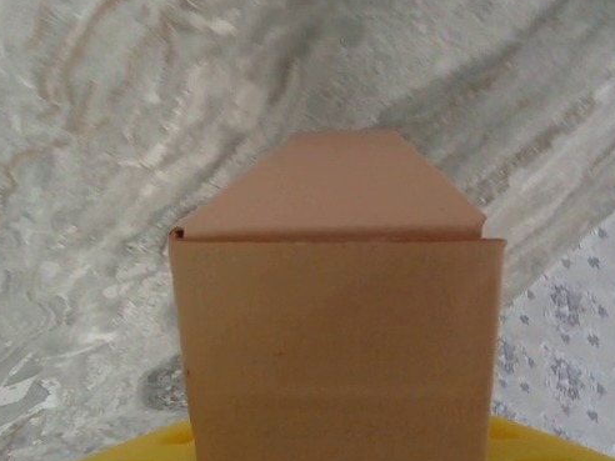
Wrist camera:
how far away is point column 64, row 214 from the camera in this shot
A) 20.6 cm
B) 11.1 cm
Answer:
A
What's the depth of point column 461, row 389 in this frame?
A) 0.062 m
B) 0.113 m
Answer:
A
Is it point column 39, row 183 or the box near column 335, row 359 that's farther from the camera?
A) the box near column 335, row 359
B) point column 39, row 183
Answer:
B
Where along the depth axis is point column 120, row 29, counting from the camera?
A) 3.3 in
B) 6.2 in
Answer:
B
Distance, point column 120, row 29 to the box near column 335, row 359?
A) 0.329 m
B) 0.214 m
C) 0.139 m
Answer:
C
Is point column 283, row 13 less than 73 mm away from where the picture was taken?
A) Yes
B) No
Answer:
B
